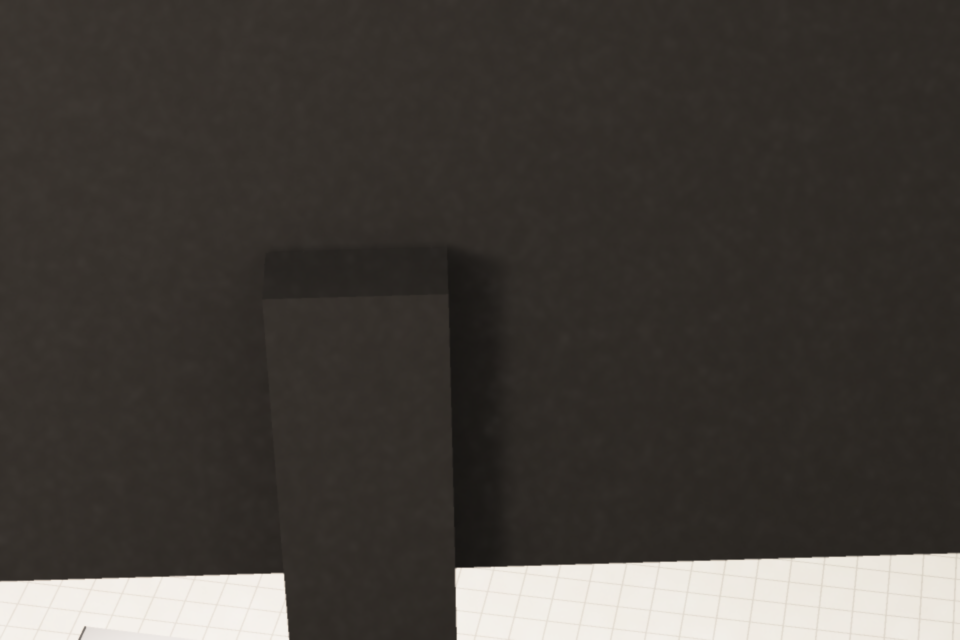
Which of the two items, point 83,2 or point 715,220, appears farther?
point 715,220

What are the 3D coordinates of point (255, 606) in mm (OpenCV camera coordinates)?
(-201, 257, 2207)

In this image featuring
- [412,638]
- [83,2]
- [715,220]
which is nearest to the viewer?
[83,2]

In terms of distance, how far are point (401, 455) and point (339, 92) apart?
11.8 centimetres

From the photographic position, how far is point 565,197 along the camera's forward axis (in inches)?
29.13

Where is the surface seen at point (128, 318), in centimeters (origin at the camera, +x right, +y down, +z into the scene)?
(-10.9, 0.0, 76.1)

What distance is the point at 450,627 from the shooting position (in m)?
0.803

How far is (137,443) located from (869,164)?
0.248 m

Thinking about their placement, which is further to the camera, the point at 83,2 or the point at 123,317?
the point at 123,317

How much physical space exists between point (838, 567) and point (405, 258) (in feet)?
5.106

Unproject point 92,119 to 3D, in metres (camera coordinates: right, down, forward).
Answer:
(-0.113, -0.059, 0.719)

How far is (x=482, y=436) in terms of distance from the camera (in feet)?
2.597

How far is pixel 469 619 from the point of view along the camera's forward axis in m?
2.189

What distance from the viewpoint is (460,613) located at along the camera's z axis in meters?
2.196

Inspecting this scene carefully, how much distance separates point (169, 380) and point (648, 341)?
151 millimetres

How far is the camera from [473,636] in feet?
7.122

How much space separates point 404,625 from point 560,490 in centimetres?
6.7

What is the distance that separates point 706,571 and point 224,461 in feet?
4.864

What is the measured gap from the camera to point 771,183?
73.9cm

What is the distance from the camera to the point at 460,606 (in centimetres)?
220.3

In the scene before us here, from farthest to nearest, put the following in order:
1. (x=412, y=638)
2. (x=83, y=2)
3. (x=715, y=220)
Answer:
1. (x=412, y=638)
2. (x=715, y=220)
3. (x=83, y=2)

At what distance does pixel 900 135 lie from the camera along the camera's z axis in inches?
28.77

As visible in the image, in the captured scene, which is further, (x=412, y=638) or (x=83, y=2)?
(x=412, y=638)
